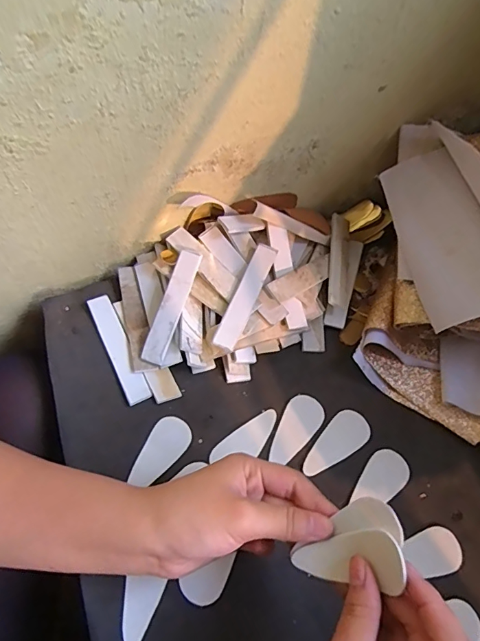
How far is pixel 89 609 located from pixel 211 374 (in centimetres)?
19.6

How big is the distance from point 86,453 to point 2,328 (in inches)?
7.66

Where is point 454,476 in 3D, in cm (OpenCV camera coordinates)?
(17.7, 12.9, 36.8)

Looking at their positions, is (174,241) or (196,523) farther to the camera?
(174,241)

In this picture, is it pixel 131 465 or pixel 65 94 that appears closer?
pixel 65 94

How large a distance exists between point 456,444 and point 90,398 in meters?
0.313

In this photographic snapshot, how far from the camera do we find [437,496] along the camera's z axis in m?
0.358

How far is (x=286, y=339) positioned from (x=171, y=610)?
23.0 centimetres

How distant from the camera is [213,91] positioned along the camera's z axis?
0.309 metres

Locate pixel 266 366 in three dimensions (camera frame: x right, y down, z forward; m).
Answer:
(0.023, 0.042, 0.396)

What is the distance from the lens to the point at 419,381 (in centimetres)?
39.9

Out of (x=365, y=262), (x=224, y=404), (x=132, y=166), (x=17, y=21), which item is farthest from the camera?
(x=365, y=262)

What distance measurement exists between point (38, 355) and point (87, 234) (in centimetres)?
12.3

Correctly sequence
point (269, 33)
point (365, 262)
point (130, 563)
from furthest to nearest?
1. point (365, 262)
2. point (269, 33)
3. point (130, 563)

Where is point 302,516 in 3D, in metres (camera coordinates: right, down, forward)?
(0.038, 0.119, 0.265)

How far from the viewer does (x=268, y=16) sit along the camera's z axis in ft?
0.916

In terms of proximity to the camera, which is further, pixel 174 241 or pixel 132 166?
pixel 174 241

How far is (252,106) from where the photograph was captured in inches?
13.07

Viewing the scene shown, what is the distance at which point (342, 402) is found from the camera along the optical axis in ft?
1.272

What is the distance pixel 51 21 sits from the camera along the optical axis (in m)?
0.238

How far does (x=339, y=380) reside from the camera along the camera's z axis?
39.7 cm

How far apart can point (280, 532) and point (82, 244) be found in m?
0.289

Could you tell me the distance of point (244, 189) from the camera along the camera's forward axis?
405 millimetres
